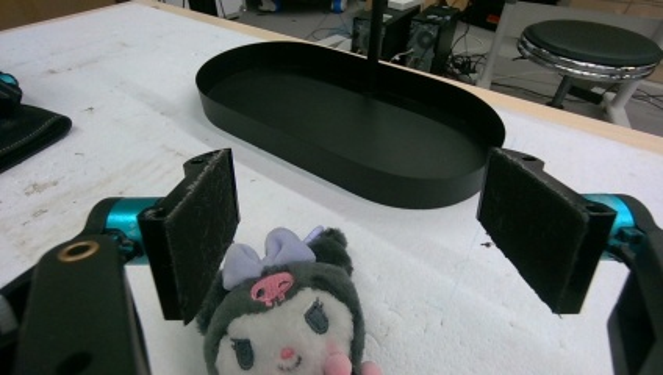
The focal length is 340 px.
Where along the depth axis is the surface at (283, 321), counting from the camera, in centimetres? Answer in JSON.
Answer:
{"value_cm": 12.8}
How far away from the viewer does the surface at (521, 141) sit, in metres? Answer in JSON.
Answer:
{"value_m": 0.311}
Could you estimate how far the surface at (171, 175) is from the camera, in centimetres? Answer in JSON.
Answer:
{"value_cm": 26.6}
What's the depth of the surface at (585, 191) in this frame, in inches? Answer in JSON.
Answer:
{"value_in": 10.4}
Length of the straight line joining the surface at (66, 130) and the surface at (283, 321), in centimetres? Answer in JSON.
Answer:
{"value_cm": 29.8}
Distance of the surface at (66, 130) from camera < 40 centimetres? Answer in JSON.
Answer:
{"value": true}
